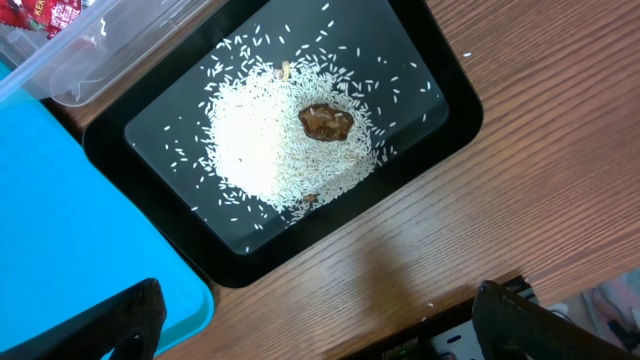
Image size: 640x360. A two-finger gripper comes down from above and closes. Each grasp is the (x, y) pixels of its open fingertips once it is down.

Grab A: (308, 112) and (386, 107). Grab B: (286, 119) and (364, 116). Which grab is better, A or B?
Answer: B

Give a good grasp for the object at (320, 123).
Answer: [[322, 149], [328, 93]]

